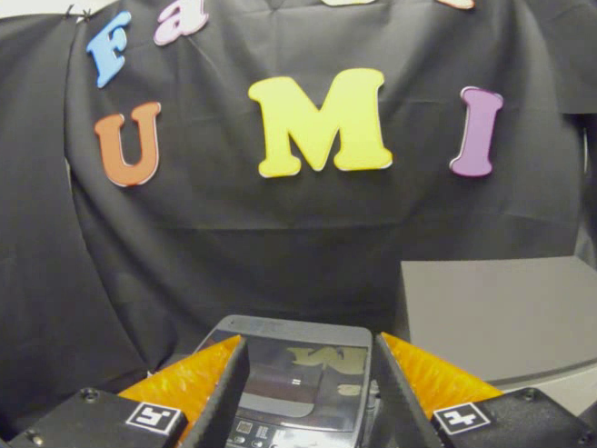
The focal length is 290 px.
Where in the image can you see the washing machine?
(289, 403)

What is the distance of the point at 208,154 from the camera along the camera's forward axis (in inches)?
32.04

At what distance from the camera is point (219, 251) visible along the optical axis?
928 millimetres

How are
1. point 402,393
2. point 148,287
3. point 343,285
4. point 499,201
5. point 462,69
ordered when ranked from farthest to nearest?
point 148,287 > point 343,285 > point 499,201 > point 462,69 > point 402,393

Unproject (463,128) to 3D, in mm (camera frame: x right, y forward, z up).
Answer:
(445, 665, 302)

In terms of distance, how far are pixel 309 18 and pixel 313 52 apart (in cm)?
13.7

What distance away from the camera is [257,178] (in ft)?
2.662

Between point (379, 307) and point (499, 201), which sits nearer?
point (499, 201)

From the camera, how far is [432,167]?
0.720 m

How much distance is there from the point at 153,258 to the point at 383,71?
3.326 feet

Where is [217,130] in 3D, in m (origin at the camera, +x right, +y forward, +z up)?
(-0.236, 0.784, 0.309)

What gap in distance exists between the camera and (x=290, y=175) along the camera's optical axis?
2.597 ft

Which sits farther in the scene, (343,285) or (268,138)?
(343,285)

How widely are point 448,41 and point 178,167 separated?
0.920 m

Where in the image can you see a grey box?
(517, 318)

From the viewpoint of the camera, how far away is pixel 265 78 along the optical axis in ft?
2.296

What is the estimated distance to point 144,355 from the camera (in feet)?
3.497

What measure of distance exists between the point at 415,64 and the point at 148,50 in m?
0.843

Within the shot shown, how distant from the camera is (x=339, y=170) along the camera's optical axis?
2.509 ft
